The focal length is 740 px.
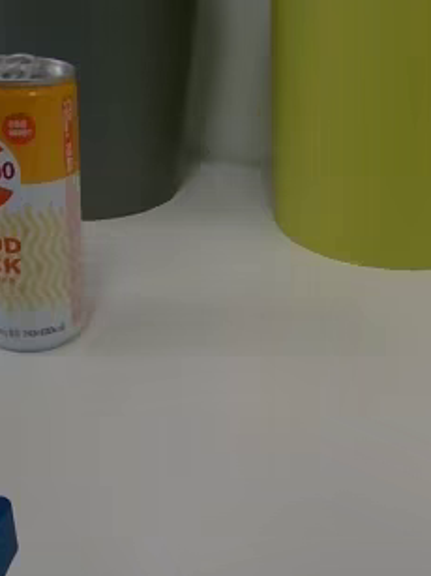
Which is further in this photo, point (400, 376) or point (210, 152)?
point (210, 152)

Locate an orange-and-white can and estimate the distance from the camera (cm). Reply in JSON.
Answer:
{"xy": [17, 201], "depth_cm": 33.5}

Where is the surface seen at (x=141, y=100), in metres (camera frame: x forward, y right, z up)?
(0.505, -0.049, 0.127)

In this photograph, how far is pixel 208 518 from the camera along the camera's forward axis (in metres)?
0.279

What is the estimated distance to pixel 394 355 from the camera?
0.387m

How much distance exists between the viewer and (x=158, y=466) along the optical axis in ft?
0.999

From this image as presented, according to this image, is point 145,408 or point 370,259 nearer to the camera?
point 145,408

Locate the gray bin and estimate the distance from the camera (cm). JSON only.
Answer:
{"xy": [49, 12], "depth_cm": 45.4}

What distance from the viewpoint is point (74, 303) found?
37.5 centimetres

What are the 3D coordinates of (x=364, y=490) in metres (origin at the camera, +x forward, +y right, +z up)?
(0.295, 0.061, -0.083)

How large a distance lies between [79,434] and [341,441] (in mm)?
114

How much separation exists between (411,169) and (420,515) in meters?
0.232

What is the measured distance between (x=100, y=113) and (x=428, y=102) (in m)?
0.212

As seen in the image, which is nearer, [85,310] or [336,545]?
[336,545]

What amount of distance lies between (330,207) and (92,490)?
10.15 inches

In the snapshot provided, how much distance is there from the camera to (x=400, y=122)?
43.1 cm

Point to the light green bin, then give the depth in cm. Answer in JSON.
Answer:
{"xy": [415, 59], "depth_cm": 40.9}

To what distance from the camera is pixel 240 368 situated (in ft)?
1.216

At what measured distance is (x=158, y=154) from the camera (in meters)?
0.541

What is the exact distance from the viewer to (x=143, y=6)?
1.549ft
